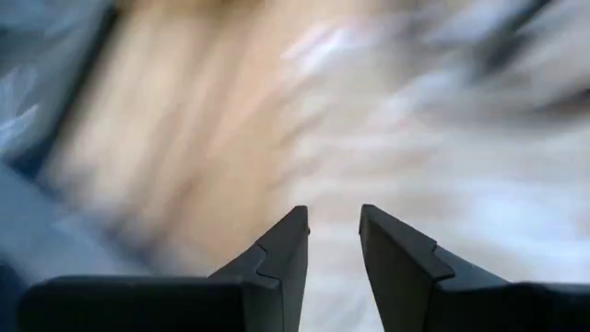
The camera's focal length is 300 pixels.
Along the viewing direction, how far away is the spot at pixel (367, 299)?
Approximately 200 mm.

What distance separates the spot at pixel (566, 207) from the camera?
Approximately 176 mm.

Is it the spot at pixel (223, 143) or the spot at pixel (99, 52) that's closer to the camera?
The spot at pixel (223, 143).

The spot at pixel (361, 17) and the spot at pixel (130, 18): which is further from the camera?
The spot at pixel (130, 18).

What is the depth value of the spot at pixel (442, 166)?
Approximately 205 mm.

